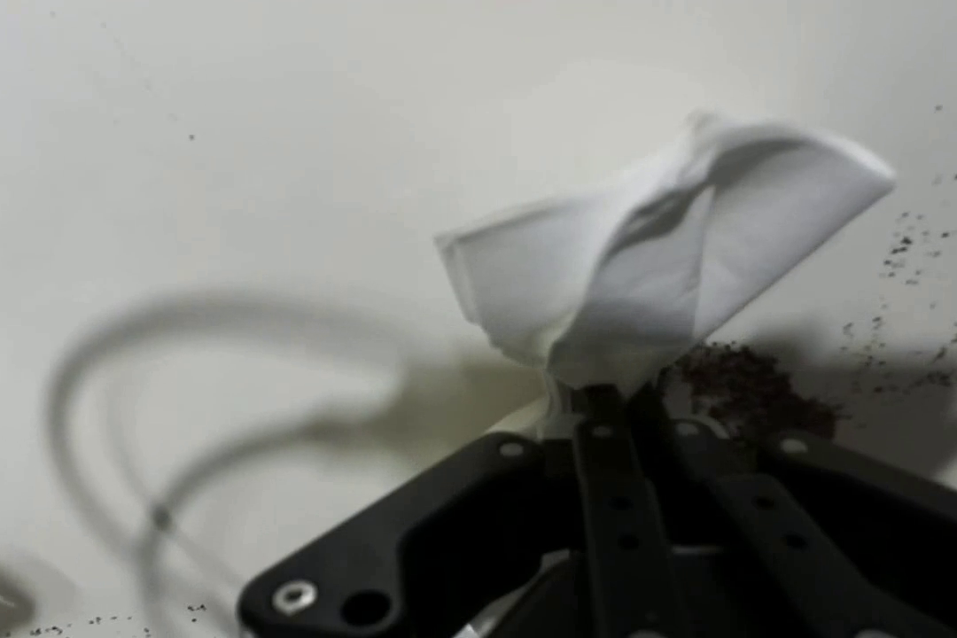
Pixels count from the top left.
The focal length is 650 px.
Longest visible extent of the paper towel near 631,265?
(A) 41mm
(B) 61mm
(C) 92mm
(C)
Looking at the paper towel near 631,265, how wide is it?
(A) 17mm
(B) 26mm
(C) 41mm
(C)
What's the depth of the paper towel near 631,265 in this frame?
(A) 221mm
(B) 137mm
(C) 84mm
(B)
